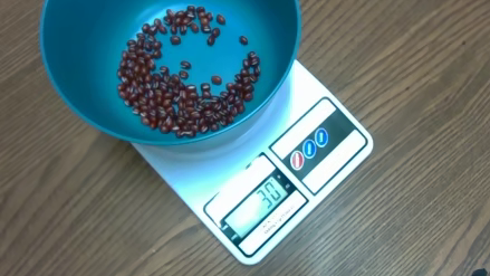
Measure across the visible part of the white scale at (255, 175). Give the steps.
Physical size ≈ 15.1 cm
Edge pixels: (191, 208), (324, 86)
Apparent size = √((324 − 191)² + (208 − 86)²) = 180 px
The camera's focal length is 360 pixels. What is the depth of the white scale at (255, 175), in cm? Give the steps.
Distance = focal length × physical size / apparent size = 360 × 15.1 / 180 = 30.2 cm
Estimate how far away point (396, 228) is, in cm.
31.2
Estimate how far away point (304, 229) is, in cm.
31.0
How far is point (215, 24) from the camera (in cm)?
30.3
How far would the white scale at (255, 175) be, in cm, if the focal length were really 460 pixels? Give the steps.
Distance = focal length × physical size / apparent size = 460 × 15.1 / 180 = 38.6 cm
